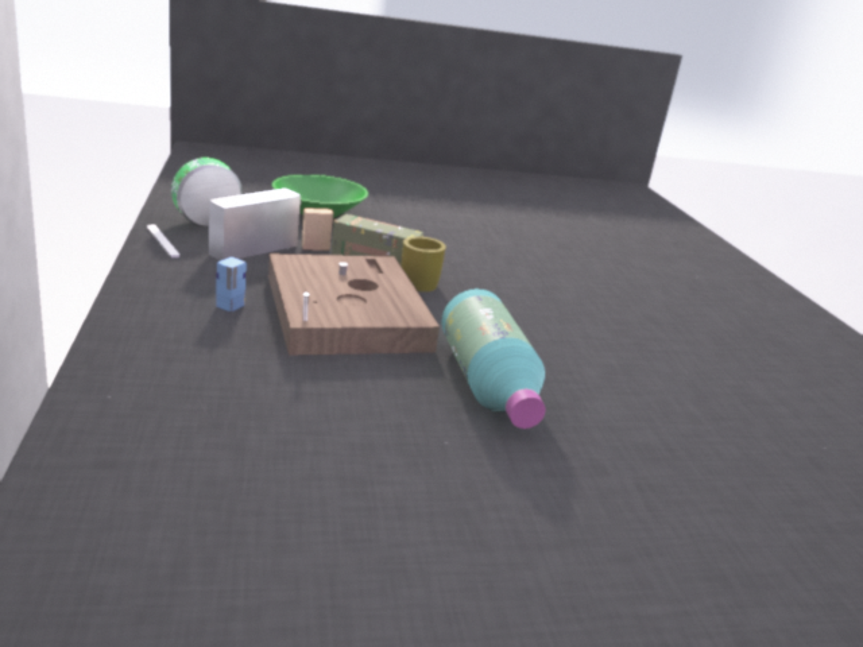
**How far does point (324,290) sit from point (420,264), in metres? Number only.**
0.14

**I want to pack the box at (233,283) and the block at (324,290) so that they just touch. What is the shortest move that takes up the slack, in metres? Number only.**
0.03

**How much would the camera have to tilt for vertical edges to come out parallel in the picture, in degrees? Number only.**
25

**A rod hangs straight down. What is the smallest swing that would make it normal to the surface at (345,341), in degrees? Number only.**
90

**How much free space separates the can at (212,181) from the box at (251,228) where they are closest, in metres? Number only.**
0.06

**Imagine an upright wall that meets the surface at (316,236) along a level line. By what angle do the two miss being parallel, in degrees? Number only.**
0

